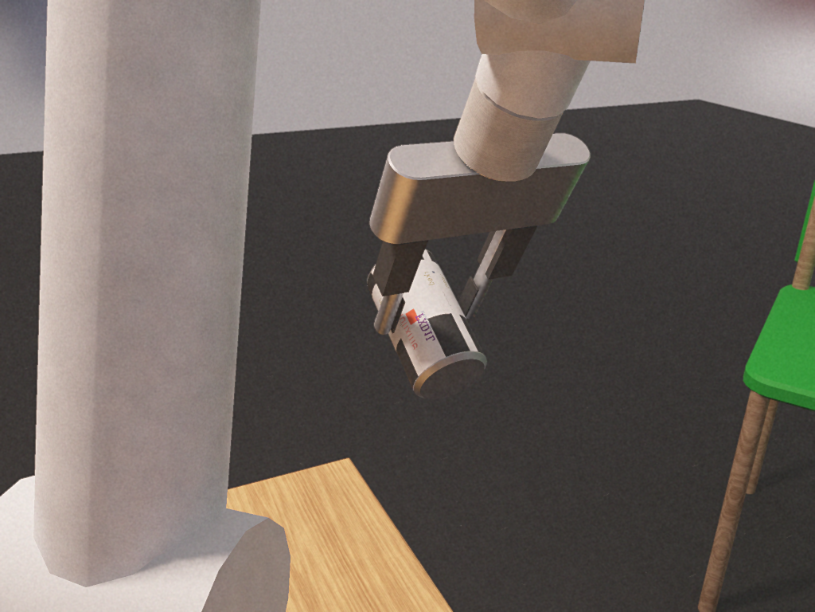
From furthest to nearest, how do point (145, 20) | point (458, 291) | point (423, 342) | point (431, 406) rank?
point (458, 291), point (431, 406), point (423, 342), point (145, 20)

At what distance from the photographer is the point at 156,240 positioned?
0.227 m

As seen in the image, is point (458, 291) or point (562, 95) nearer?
point (562, 95)

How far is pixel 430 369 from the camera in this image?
62.2 cm

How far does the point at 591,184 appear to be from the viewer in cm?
364.4

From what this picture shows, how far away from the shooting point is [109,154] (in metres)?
0.220

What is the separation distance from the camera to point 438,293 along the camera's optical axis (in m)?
0.658

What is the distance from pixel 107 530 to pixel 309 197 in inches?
125.57

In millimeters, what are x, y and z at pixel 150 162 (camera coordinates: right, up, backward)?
(-73, 41, -222)

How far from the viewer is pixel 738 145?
14.530 feet

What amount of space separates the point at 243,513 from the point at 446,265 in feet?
7.998

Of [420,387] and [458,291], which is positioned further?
[458,291]

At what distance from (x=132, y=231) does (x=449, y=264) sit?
2.491 meters

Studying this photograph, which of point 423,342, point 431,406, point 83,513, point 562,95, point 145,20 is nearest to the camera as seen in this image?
point 145,20

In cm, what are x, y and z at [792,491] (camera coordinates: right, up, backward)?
(79.9, -38.4, -162.0)

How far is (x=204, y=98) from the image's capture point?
0.743ft

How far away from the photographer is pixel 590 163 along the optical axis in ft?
13.075

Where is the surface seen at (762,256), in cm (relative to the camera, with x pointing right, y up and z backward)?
(129.4, 17.8, -284.2)

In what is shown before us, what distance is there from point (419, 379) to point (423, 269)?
9.9 cm

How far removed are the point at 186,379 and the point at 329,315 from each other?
2084mm

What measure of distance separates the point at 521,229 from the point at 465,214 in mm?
70

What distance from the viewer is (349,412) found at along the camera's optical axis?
1850 mm
